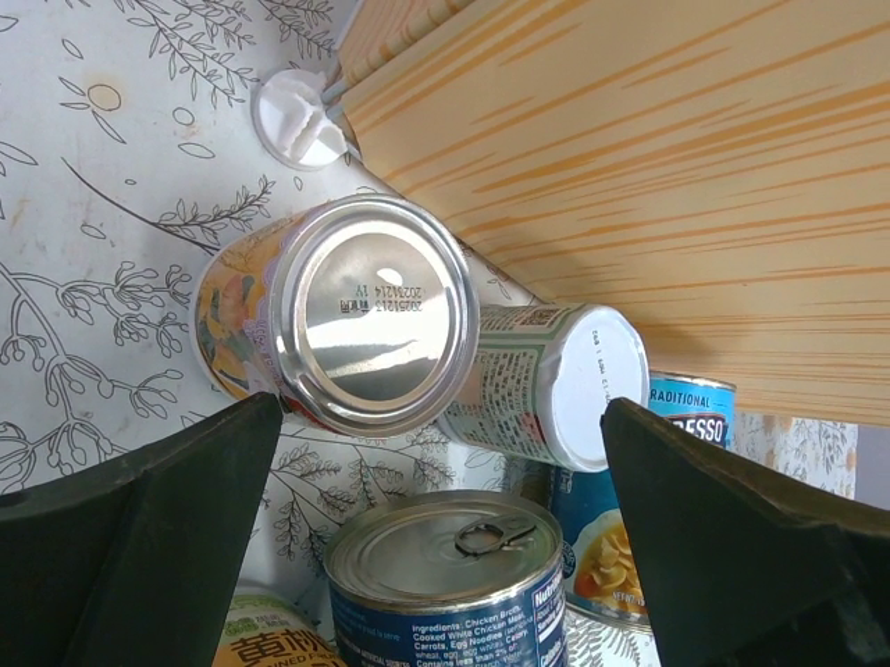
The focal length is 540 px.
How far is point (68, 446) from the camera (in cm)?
15.9
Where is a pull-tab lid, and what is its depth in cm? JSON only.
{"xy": [447, 549], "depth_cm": 19.8}
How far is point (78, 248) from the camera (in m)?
0.160
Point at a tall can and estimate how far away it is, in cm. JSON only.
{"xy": [341, 309], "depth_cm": 13.3}
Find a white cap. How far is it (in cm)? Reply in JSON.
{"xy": [295, 131], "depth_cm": 19.0}
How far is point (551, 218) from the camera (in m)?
0.202
